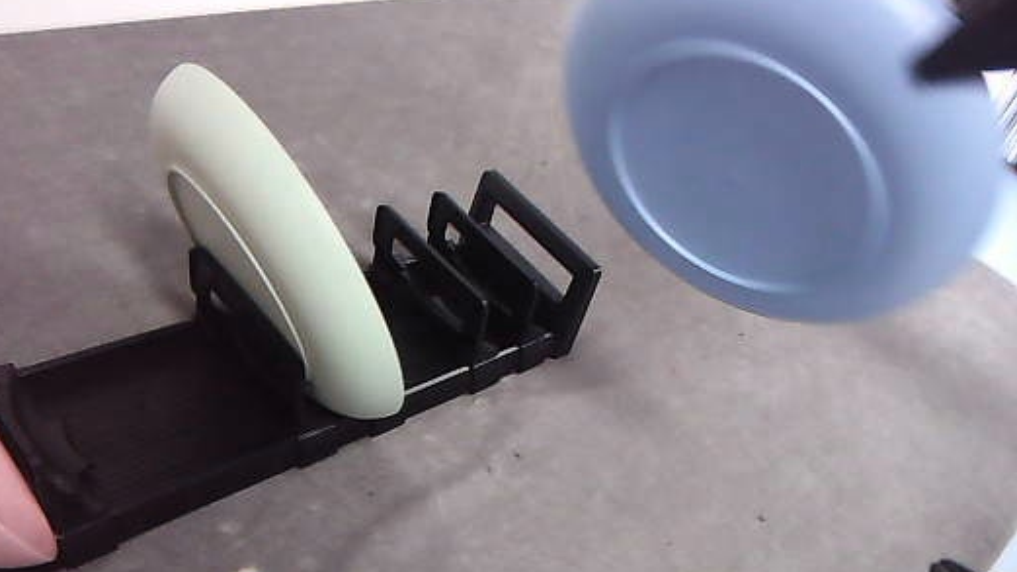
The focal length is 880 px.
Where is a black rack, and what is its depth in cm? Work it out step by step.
Pixel: (133, 432)
Endpoints: (194, 249), (289, 467)
Apparent size = sqrt((289 - 194)^2 + (467 - 249)^2) = 238 px
True size: about 13.0 cm
Depth = focal length * true size / apparent size = 880 * 13.0 / 238 = 48.1 cm
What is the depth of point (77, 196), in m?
0.595
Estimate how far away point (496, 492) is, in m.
0.529
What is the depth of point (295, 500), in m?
0.483
